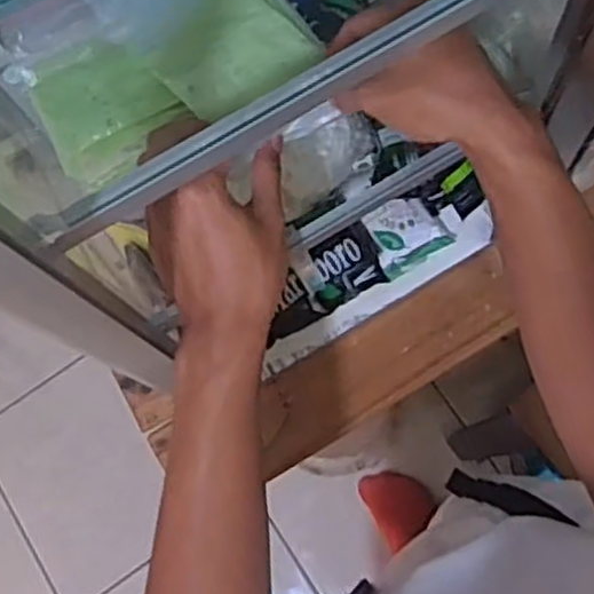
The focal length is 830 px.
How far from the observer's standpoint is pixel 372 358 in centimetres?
80.2

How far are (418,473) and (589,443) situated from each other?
110.8 cm

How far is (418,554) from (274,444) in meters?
0.17

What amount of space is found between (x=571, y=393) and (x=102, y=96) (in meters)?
0.37

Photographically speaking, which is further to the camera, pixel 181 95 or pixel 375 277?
pixel 375 277

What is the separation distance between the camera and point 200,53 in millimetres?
570

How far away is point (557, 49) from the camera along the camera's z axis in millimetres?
484

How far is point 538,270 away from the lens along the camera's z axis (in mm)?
476

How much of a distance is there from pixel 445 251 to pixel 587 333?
1.006 ft

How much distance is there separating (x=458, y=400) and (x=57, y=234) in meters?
1.28

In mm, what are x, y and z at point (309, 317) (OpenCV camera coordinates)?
(11, 16, 764)

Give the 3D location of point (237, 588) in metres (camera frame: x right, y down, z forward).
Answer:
(-0.033, 0.159, 0.480)

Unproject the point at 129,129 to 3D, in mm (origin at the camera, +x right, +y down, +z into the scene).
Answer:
(-117, -118, 569)

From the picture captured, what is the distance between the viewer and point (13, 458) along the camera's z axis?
5.317 ft

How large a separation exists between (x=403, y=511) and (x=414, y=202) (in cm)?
92.1

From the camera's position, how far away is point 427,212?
0.77 m

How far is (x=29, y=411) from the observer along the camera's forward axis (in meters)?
1.66

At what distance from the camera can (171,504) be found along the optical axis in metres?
0.49

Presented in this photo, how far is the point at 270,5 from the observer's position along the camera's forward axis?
0.58m
